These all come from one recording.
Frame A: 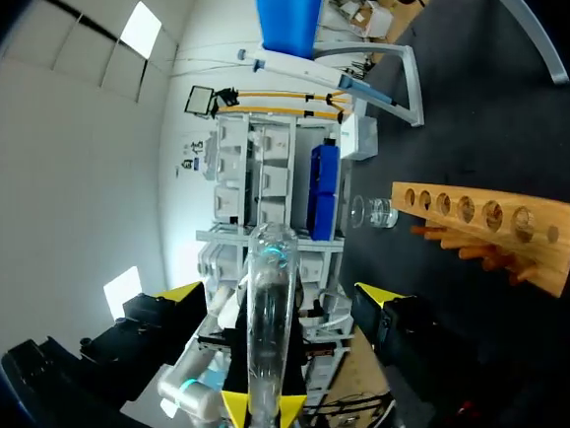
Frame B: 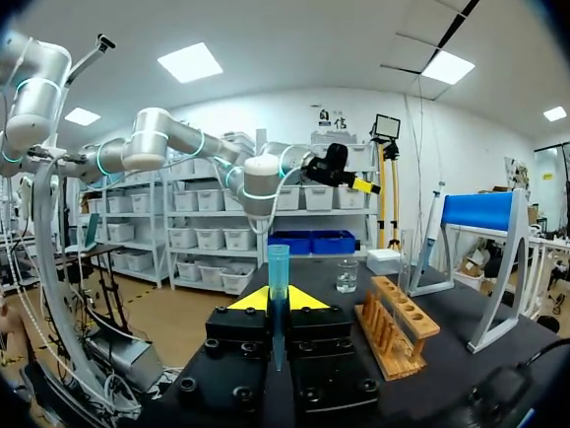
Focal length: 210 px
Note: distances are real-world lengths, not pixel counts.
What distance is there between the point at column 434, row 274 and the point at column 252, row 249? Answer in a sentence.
In the real scene, the point at column 434, row 274 and the point at column 252, row 249 are separated by 184 cm, point to point.
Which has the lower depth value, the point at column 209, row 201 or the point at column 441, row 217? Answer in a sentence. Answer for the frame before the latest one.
The nearer to the camera, of the point at column 209, row 201 and the point at column 441, row 217, is the point at column 441, row 217.
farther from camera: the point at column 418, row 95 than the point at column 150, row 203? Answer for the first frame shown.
no
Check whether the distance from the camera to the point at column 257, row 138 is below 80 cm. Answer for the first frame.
no
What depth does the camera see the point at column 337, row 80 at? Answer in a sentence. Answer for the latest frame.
The point at column 337, row 80 is at a depth of 228 cm.
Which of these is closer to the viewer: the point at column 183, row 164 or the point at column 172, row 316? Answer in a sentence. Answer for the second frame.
Of the point at column 183, row 164 and the point at column 172, row 316, the shallower in depth is the point at column 172, row 316.
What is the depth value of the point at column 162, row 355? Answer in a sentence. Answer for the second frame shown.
The estimated depth of the point at column 162, row 355 from the camera is 102 cm.
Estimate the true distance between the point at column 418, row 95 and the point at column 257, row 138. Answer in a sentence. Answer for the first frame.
Between the point at column 418, row 95 and the point at column 257, row 138, the distance is 145 cm.
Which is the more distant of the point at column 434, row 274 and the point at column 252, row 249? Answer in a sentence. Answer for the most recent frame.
Between the point at column 434, row 274 and the point at column 252, row 249, the more distant from the lens is the point at column 252, row 249.
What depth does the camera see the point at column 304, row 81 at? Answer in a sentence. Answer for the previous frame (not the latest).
The point at column 304, row 81 sits 210 cm from the camera.
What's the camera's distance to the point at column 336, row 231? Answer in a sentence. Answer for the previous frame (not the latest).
Along the camera's viewing axis, the point at column 336, row 231 is 220 cm out.
